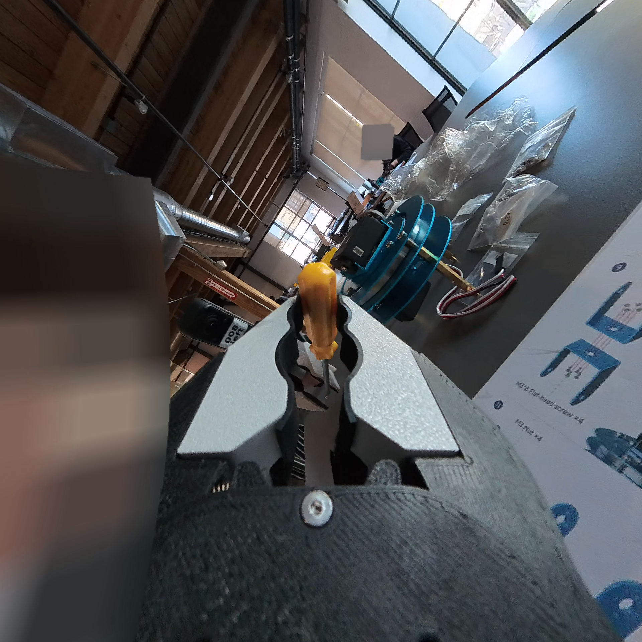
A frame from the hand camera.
- From where the camera stands, is the point at (372, 304) or the point at (94, 14) closer?
- the point at (372, 304)
- what is distance of the point at (554, 340) to the camera
- around 13.4cm
- If I'm looking through this camera, how far away is the point at (632, 483)?
- around 8.4cm
- how far apart the point at (94, 14) and the point at (527, 134)
- around 310.4cm
- How far is the point at (632, 483) away from the point at (372, 304)?
- around 14.3cm
- Looking at this photo, what's the depth of the point at (527, 134)?
- around 27.3cm
- From the camera's point of view, which is nearer: the point at (311, 289) or the point at (465, 334)?
- the point at (311, 289)
- What is the true 3D distance from the point at (311, 289) to the point at (465, 334)?
- around 13.2cm
